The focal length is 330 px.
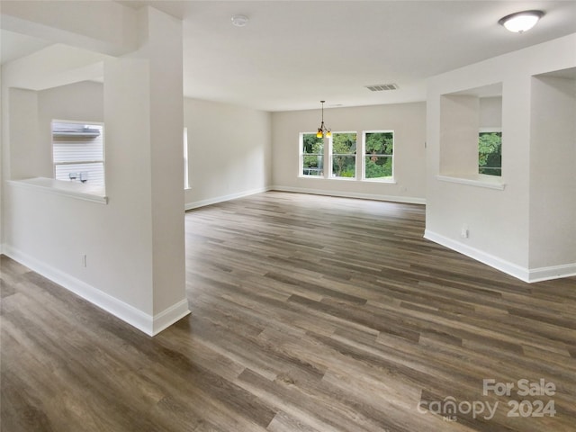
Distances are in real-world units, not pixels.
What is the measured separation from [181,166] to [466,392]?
2.62 meters

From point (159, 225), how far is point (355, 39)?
269cm

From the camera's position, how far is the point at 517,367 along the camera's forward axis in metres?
2.23

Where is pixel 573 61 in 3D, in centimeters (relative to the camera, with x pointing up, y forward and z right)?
(150, 319, 279)

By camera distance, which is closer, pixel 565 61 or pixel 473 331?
pixel 473 331

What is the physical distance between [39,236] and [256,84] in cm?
402

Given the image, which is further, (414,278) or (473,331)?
(414,278)

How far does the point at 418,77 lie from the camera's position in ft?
17.3

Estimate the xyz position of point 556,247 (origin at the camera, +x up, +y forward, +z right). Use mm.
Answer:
(-371, 3795, 3118)

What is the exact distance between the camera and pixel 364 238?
5.48 m

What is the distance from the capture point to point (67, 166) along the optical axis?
216 inches

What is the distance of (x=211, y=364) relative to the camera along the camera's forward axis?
2266 mm

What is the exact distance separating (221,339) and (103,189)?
83.0 inches

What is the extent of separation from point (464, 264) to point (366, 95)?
4497 millimetres

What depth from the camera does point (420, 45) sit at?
3615 millimetres

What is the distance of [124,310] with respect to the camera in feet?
9.36

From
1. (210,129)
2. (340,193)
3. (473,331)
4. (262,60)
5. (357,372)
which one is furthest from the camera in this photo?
(340,193)

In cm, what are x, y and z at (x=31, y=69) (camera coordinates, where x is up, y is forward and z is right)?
(164, 367, -288)

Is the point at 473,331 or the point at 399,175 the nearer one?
the point at 473,331

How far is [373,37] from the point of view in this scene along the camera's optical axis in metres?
3.34

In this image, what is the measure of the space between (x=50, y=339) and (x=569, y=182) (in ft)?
17.8

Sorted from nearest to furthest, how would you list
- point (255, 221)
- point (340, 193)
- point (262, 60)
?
point (262, 60) → point (255, 221) → point (340, 193)

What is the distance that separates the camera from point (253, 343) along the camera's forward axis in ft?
8.24
